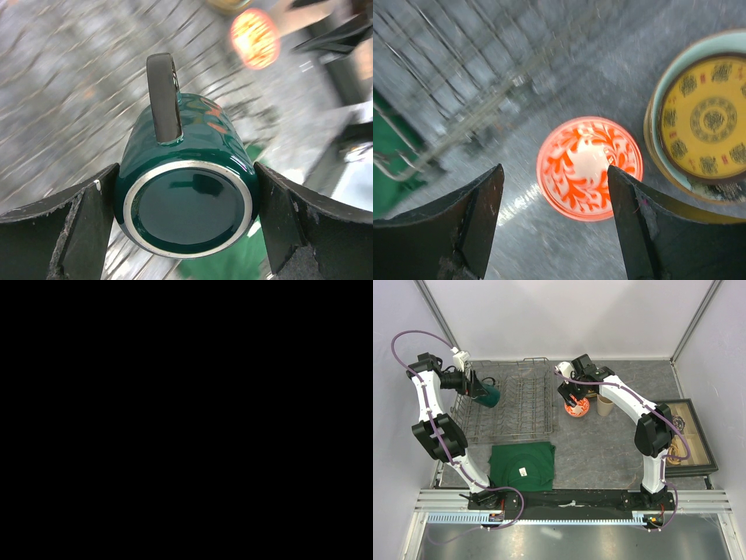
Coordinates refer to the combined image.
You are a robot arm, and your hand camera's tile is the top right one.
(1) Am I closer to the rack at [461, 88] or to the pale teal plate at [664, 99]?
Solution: The pale teal plate
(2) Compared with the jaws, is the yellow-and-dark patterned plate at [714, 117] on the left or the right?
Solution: Right
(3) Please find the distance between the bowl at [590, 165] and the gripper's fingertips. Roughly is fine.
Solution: 15 cm
